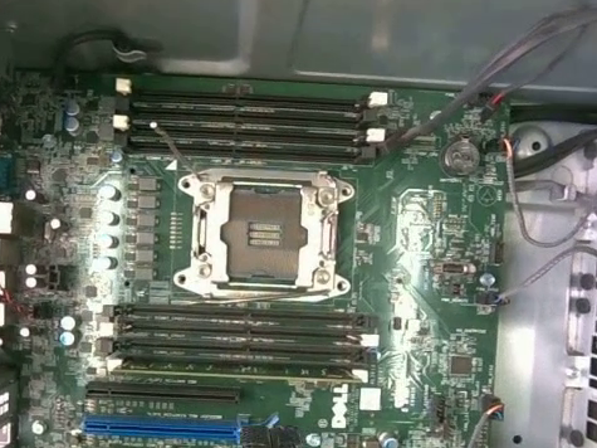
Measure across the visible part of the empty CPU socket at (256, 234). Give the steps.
True size ≈ 8.3 cm
Endpoints: (193, 232), (336, 237)
Apparent size = √((336 - 193)² + (237 - 232)²) = 143 px
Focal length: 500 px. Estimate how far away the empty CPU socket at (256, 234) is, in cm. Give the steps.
Distance = focal length × true size / apparent size = 500 × 8.3 / 143 = 29.0 cm
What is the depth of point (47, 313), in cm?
29.2
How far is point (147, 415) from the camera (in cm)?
29.5
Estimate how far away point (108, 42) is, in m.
0.260
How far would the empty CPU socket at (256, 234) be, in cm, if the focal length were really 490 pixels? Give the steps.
Distance = focal length × true size / apparent size = 490 × 8.3 / 143 = 28.4 cm
